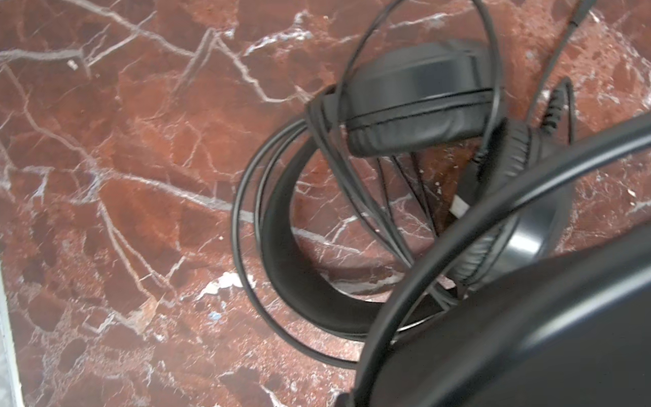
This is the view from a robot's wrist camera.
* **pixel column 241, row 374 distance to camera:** 310 millimetres
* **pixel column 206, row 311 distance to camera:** 312 millimetres
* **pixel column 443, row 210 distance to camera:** 264 millimetres
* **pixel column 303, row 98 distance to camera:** 282 millimetres
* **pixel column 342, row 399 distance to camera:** 91 millimetres
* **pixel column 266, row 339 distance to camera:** 303 millimetres
